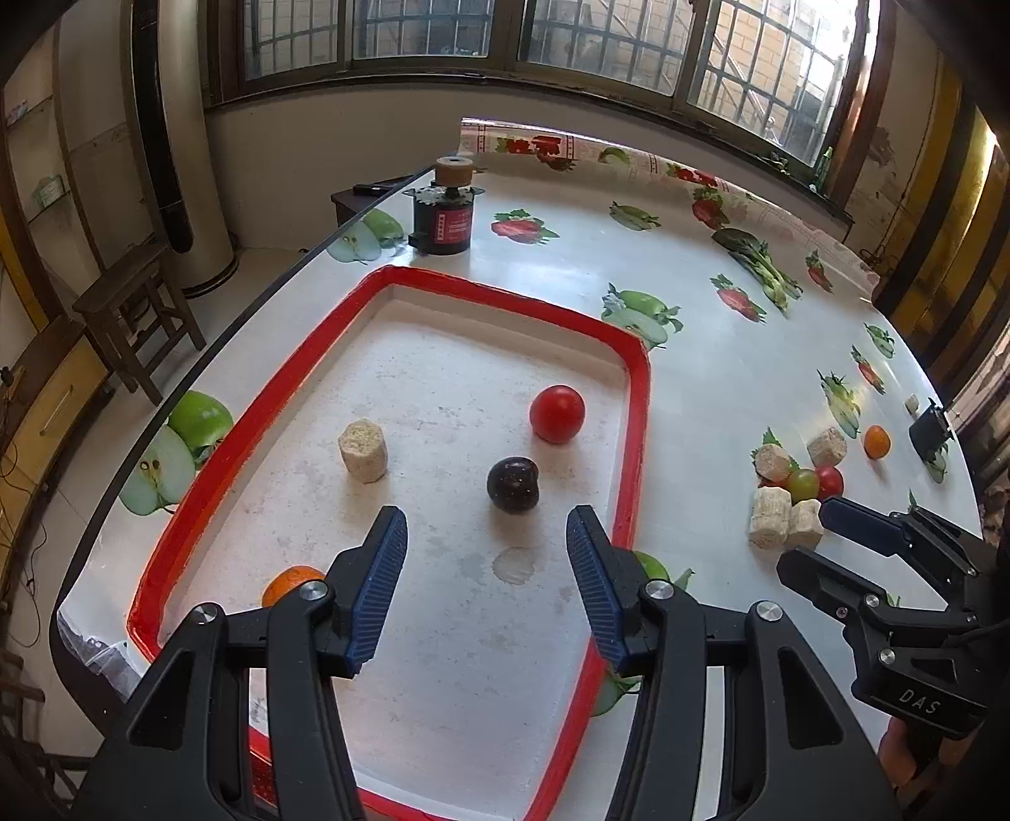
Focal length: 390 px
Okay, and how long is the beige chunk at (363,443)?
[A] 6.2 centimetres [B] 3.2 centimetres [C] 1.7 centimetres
[B]
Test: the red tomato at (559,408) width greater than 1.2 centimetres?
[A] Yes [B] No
[A]
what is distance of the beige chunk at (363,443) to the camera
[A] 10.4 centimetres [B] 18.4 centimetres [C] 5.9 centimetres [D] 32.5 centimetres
[B]
